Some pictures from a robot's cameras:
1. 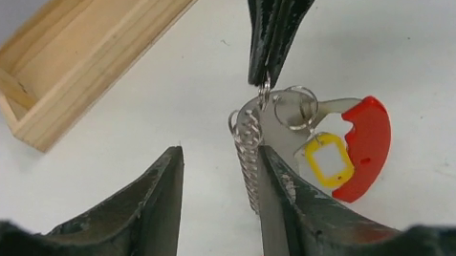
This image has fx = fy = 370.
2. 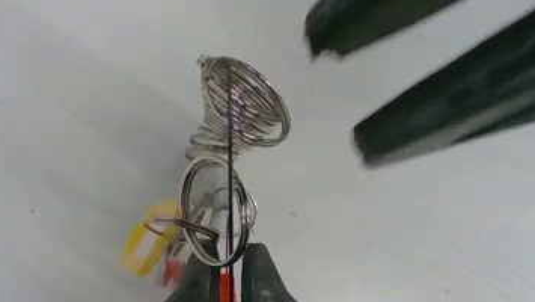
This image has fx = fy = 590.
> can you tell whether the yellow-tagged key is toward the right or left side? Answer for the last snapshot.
left
